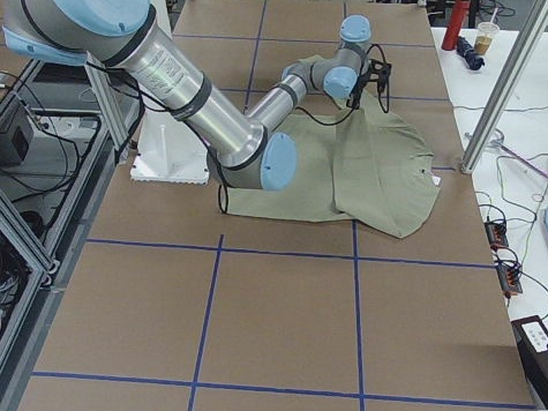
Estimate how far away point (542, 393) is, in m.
1.093
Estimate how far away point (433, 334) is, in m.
1.097
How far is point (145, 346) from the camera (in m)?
1.073
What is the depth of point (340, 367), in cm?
104.6
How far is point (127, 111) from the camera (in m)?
1.350
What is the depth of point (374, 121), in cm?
160.2
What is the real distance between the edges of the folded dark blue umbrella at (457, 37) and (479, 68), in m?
0.236
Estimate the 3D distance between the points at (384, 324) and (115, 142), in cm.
103.5
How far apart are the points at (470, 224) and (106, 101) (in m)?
1.172
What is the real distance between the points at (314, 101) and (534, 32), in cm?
79.5
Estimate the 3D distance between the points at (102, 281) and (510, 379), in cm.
108.7
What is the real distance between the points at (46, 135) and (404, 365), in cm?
254.4
